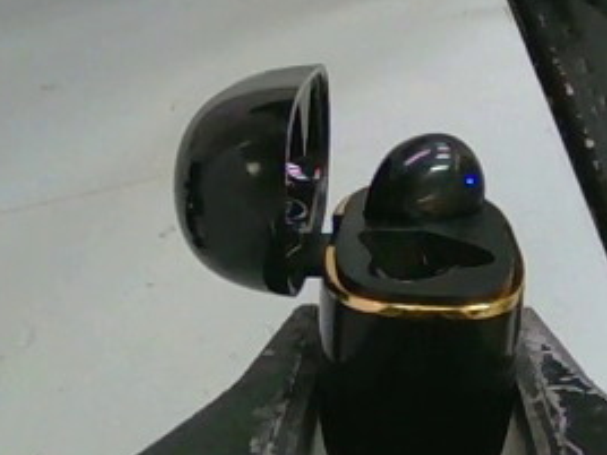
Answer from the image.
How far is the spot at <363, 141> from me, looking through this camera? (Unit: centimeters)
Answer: Approximately 45.4 centimeters
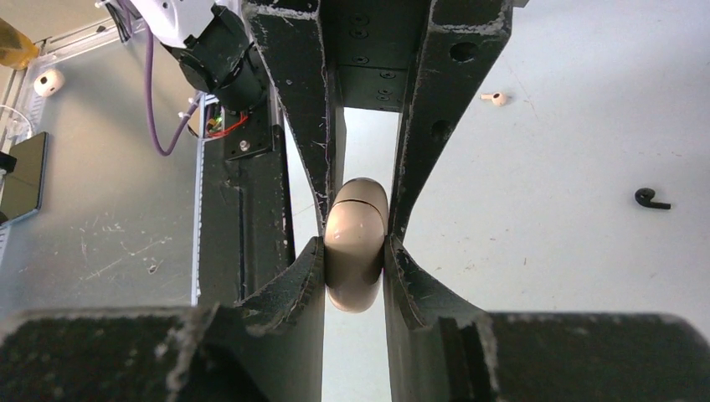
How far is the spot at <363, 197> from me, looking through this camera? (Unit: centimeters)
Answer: Approximately 13.6 centimeters
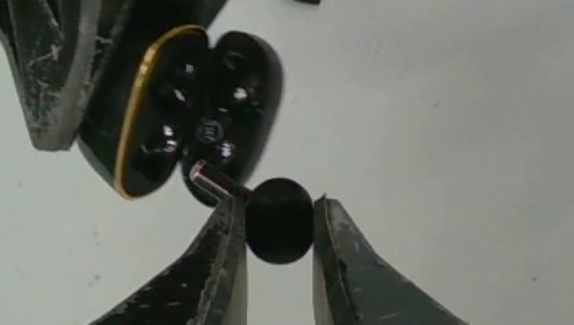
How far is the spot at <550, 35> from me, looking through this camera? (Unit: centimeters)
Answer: Approximately 60.4 centimeters
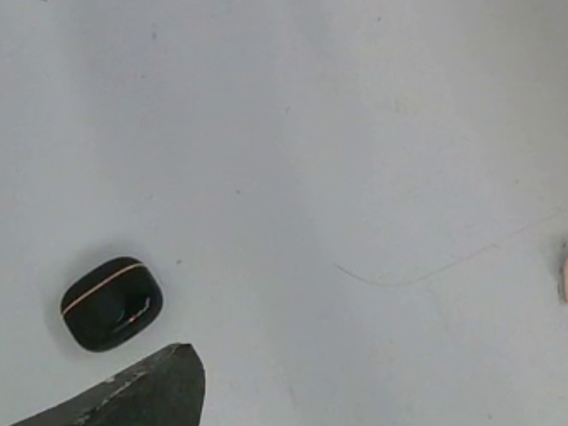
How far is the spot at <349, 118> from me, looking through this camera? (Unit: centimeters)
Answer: Approximately 46.0 centimeters
